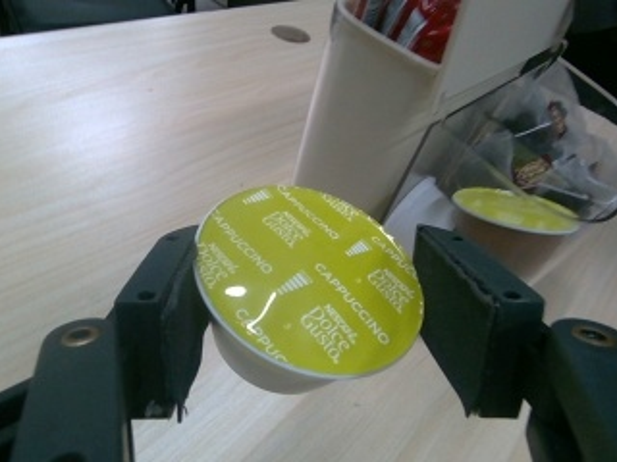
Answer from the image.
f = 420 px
* **depth reading for the capsule at (x=309, y=280) (cm):** 8.8
* **further back: the holder at (x=373, y=116) or the spot at (x=338, y=176):** spot at (x=338, y=176)
* **estimated depth of the spot at (x=187, y=139) (cm):** 32.1
* **depth offset the spot at (x=8, y=291) relative to the spot at (x=473, y=314) (cm):** 12.0
* **nearer to lens (the spot at (x=614, y=335) / the spot at (x=430, y=91)):** spot at (x=614, y=335)
* **the spot at (x=367, y=79) camera distance (cm):** 19.6
* **point-to-point distance the capsule at (x=309, y=280)–the holder at (x=373, y=116) (cm):** 13.7
* **direct distance the spot at (x=614, y=335)–the spot at (x=473, y=314) (cm):** 2.0
